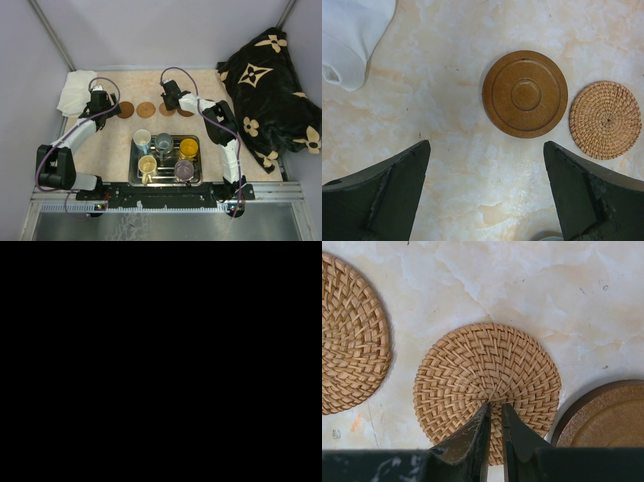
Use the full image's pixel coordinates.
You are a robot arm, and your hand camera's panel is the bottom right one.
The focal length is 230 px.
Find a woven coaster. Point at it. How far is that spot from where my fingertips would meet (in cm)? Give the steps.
Where the fingertips would meet: at (495, 405), depth ≈ 14.9 cm
Woven coaster: at (347, 332), depth ≈ 14.4 cm
Forward = object depth − fingertip depth = 14.4 − 14.9 = -0.5 cm
Right of the fingertips ≈ -9.4 cm
Down from the fingertips ≈ -4.7 cm
Distance = √(forward² + right² + down²) = √((-0.5)² + (-9.4)² + (-4.7)²) = 10.5 cm
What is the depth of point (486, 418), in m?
0.13
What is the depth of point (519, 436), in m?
0.09
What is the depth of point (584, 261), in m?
0.14
